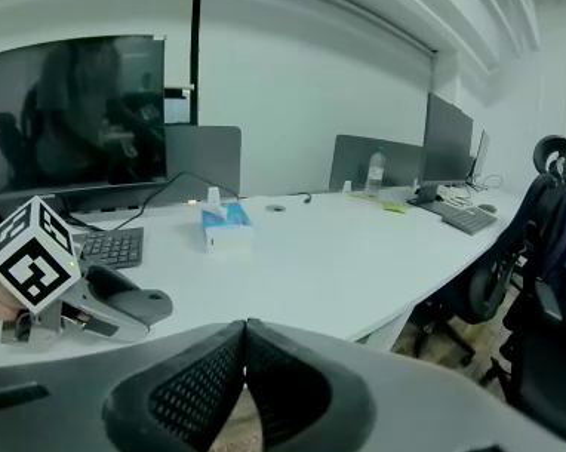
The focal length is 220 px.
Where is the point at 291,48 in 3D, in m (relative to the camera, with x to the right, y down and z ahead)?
(0.062, -0.821, 0.866)

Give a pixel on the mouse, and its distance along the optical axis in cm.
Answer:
(137,306), 25.0 cm

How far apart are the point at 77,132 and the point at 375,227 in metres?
0.82

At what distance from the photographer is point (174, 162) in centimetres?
59.4

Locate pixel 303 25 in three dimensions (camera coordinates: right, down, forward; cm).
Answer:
(12.7, -94.9, 84.6)

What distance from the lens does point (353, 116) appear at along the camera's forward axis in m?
1.18

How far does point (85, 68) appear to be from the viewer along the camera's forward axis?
0.29 metres

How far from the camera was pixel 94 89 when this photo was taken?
325mm

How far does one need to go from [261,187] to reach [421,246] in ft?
2.40

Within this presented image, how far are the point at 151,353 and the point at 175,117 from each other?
3.160 ft

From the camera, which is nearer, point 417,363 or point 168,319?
point 417,363

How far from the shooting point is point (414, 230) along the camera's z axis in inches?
26.29

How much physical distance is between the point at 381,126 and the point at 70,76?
153.1 centimetres

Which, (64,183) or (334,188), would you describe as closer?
(64,183)

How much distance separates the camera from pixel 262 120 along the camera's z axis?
0.94 metres

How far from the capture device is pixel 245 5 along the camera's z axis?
27.32 inches

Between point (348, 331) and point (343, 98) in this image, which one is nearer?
point (348, 331)

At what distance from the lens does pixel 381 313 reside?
13.27 inches
